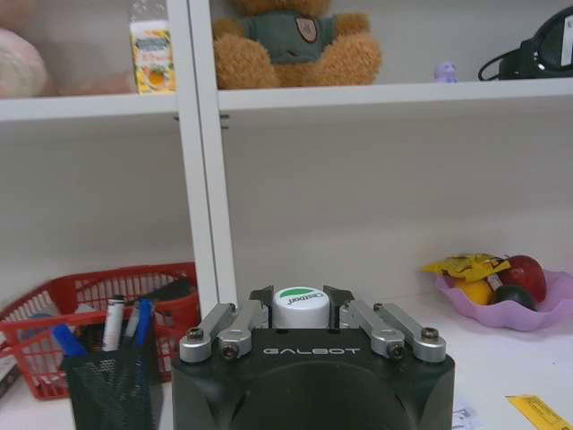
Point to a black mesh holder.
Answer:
(106, 381)

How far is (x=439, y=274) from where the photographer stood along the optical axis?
0.603 metres

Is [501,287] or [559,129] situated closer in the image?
[501,287]

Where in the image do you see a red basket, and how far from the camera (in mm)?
(84, 300), 560 mm

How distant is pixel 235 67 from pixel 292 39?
0.152m

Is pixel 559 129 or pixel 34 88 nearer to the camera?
pixel 34 88

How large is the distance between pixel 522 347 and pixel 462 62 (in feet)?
1.563

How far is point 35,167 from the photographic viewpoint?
1.755ft

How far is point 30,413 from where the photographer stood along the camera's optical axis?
0.413 m

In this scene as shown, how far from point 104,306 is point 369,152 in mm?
516

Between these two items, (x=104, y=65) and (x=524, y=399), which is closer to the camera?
(x=524, y=399)

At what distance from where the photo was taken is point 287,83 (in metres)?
0.466

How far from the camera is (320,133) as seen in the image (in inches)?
23.53

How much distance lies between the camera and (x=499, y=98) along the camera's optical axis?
1.289ft

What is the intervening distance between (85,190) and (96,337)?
25.2 centimetres

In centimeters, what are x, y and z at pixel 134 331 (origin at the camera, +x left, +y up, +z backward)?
(16.7, -12.8, -39.2)

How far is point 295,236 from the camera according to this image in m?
0.623

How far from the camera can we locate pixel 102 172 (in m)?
0.551

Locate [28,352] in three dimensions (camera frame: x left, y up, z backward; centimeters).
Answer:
(29.9, -15.8, -40.7)
